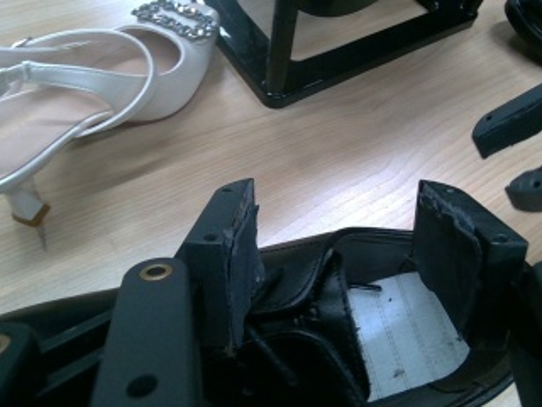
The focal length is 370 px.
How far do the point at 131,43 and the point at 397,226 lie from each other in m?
0.212

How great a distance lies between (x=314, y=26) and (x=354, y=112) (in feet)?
0.360

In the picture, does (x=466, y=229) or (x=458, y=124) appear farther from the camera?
(x=458, y=124)

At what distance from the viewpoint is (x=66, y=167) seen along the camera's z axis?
0.849 feet

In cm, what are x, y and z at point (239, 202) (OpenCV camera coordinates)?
(-0.8, 0.0, 9.3)

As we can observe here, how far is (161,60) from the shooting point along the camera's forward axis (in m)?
0.271

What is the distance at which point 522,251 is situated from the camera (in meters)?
0.068

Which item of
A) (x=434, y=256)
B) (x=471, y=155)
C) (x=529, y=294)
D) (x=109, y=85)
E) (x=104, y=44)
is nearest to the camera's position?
(x=529, y=294)

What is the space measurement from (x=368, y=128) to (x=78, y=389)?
27.8 cm

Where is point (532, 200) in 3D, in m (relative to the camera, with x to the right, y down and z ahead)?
(0.112, -0.001, 0.148)

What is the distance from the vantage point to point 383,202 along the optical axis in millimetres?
268

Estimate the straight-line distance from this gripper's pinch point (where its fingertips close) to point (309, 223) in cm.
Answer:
14.6

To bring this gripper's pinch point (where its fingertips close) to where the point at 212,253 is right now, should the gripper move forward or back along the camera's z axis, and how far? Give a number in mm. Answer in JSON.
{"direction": "back", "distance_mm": 35}

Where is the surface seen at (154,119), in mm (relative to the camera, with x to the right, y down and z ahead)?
(-85, -62, 278)

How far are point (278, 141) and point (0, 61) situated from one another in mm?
171

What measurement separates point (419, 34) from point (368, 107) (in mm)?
110

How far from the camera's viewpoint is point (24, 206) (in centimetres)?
22.9

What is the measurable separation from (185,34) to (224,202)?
0.712ft

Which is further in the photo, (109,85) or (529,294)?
(109,85)

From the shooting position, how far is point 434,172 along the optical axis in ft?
0.939

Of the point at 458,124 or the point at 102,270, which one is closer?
the point at 102,270

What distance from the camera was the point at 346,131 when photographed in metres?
0.297

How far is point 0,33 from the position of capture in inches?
12.25

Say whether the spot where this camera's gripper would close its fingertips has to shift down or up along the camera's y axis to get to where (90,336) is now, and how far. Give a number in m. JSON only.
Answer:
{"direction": "down", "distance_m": 0.023}

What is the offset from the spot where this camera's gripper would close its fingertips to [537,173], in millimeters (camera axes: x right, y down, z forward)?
(96, -15, 38)

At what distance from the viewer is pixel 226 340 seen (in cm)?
8.1

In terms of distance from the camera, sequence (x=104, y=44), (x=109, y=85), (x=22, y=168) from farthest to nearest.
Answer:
1. (x=104, y=44)
2. (x=109, y=85)
3. (x=22, y=168)
